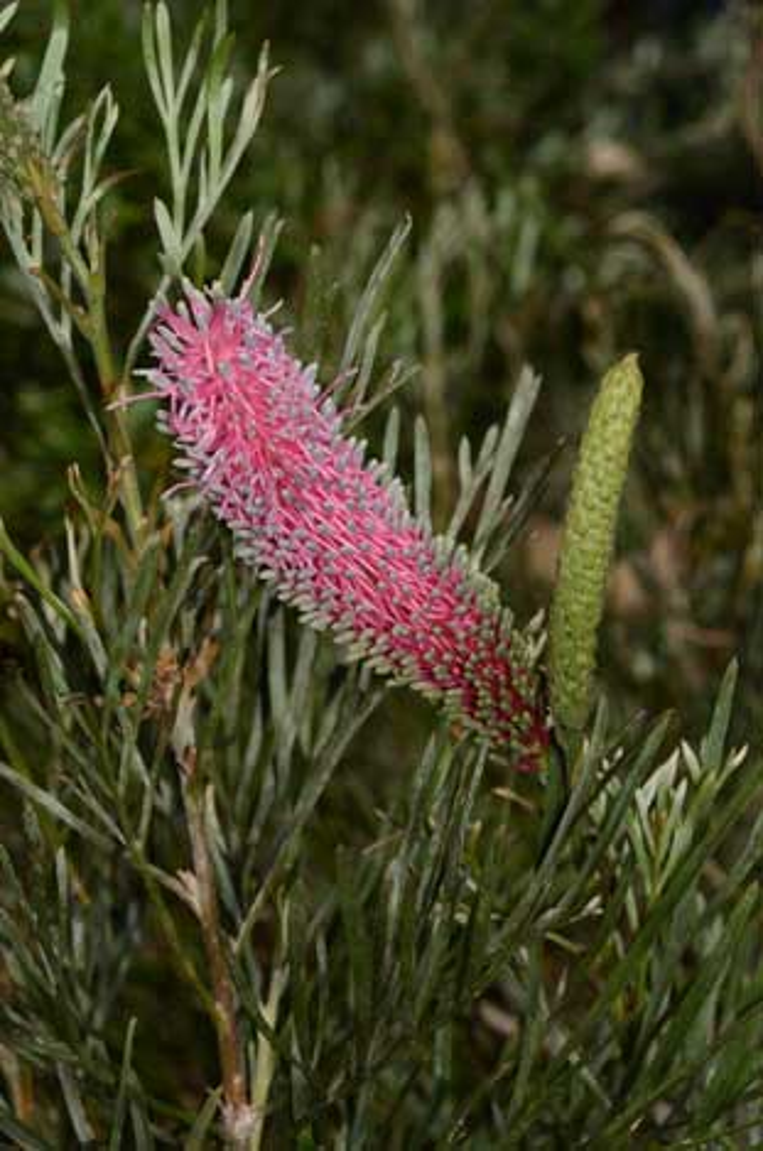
(1) Depth reading at the green flower bud spike @ (590, 550)?
Solution: roughly 44.9 cm
(2) Need to know how long the green flower bud spike @ (590, 550) is before moving on.
Solution: roughly 6.0 cm
